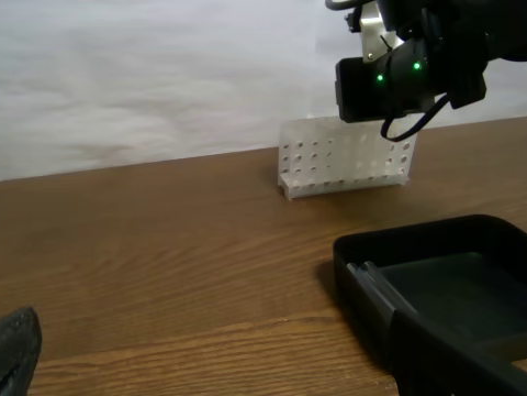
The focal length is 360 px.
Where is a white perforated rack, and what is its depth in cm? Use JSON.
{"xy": [336, 154], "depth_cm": 47.4}
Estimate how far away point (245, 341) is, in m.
0.297
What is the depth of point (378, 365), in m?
0.269
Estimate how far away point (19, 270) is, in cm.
39.5
